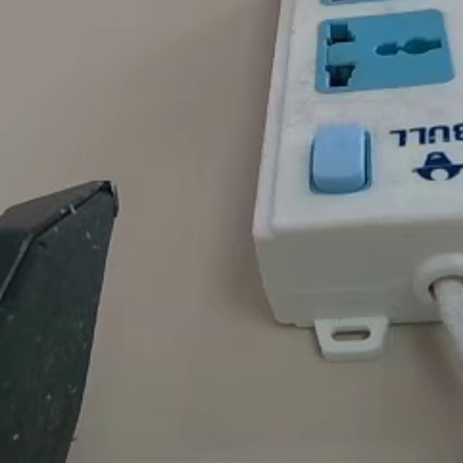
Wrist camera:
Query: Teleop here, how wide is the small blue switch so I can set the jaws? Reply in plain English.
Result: Close to 1.1 cm.
